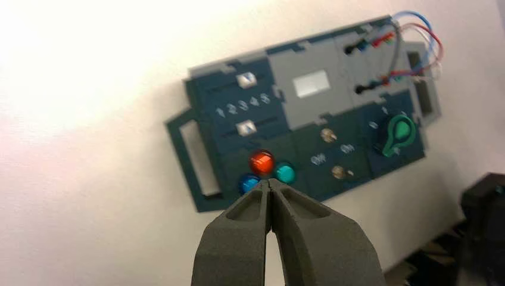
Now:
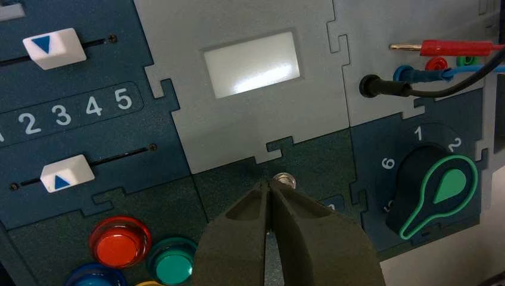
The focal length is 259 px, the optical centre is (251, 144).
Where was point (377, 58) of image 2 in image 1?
[360, 78]
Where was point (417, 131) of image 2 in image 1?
[382, 109]
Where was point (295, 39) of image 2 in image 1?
[326, 72]
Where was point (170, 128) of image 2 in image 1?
[282, 110]
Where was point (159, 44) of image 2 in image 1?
[278, 77]
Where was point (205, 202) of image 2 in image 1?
[296, 143]
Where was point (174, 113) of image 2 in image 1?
[283, 104]
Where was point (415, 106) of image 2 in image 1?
[380, 97]
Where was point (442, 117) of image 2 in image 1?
[393, 102]
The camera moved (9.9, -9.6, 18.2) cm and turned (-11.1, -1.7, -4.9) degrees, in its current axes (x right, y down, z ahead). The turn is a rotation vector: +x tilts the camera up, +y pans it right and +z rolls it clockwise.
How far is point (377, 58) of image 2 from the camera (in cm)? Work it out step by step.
Match in image 1: (360, 78)
Lens distortion: small
Corrected for the turn = (360, 78) rotated by (11.1, 1.7, 4.9) degrees = (385, 31)
Disparity in y = 31 − 58 = -27 px
Pixels from centre = 31 − 144 = -113 px
Depth = (focal length × move down − pixels from centre × move ahead) ÷ disparity = (259 × (-9.6) − (-113) × 18.2) ÷ (-27) = (-2486.4 − (-2056.6)) ÷ (-27) = -429.8 ÷ (-27) = 15.9 cm
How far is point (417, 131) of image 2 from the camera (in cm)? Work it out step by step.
Match in image 1: (382, 109)
Lens distortion: small
Corrected for the turn = (382, 109) rotated by (11.1, 1.7, 4.9) degrees = (403, 68)
Disparity in y = 68 − 131 = -63 px
Pixels from centre = 68 − 144 = -76 px
Depth = (focal length × move down − pixels from centre × move ahead) ÷ disparity = (259 × (-9.6) − (-76) × 18.2) ÷ (-63) = (-2486.4 − (-1383.2)) ÷ (-63) = -1103.2 ÷ (-63) = 17.5 cm
